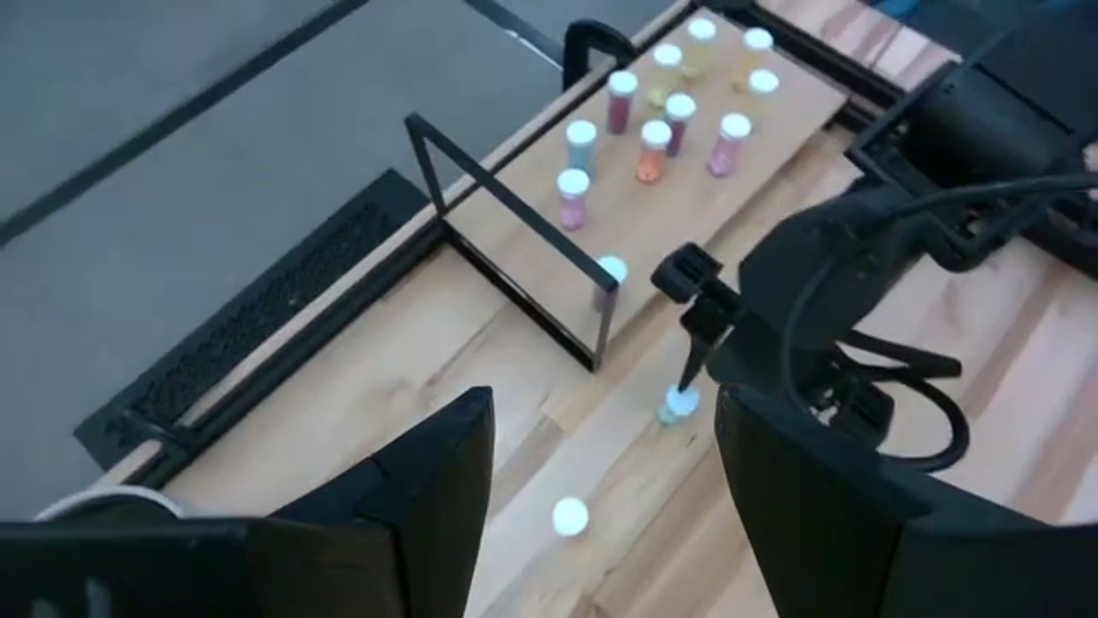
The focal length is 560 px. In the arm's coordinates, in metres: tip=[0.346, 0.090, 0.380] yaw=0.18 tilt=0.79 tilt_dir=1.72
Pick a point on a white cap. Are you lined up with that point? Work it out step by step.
White cap: at (570, 508)
Going straight down, the gripper lands at: (550, 538)
Gap right in the image ≈ 0.013 m
Gap up in the image ≈ 0.017 m
Image right, in the arm's axes = (cos(yaw), sin(yaw)) = (cos(0.18), sin(0.18)) = (0.984, 0.179)
Image up, in the arm's axes = (-sin(yaw), cos(yaw)) = (-0.179, 0.984)
Move = gap right × image right + gap up × image up = 0.013 × (0.984, 0.179) + 0.017 × (-0.179, 0.984) = (0.010, 0.019) m
Target = tip + move = (0.346, 0.090) + (0.010, 0.019) = (0.356, 0.109) m
Length of the move = √(0.010² + 0.019²) = 0.021 m
Lined up (within 0.02 m)? 0.021 ≥ 0.02, so no
